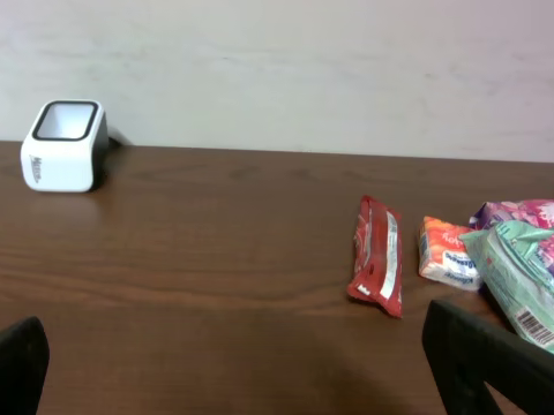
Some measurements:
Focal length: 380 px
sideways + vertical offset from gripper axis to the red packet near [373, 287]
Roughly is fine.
To center the red packet near [373, 287] on the tool axis, the gripper moves 13 centimetres to the right and 13 centimetres down.
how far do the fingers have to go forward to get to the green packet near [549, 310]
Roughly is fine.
Estimated 15 centimetres.
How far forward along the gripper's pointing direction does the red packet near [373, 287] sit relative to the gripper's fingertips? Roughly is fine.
About 19 centimetres along the axis.
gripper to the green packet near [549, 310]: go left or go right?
From what I can see, right.
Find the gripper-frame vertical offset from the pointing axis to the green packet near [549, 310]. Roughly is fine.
For the arm to point straight at the green packet near [549, 310], its up/down shift in gripper coordinates is 11 centimetres down.
